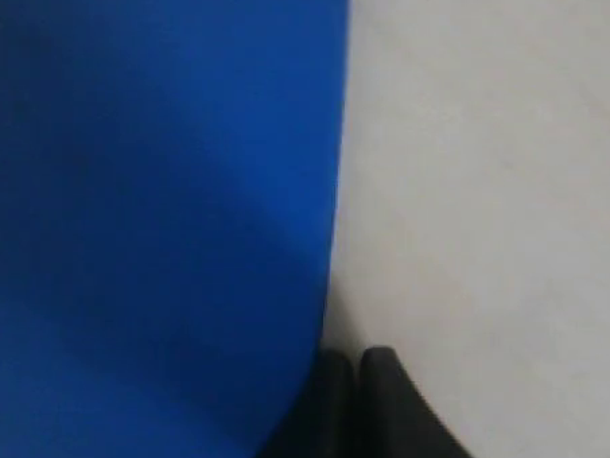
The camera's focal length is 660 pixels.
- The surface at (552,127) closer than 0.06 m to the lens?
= No
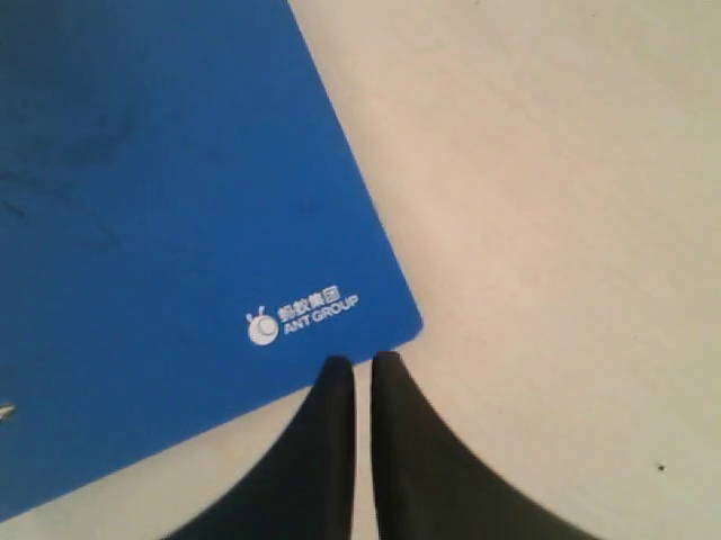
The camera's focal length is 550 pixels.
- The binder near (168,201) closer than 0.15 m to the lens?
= No
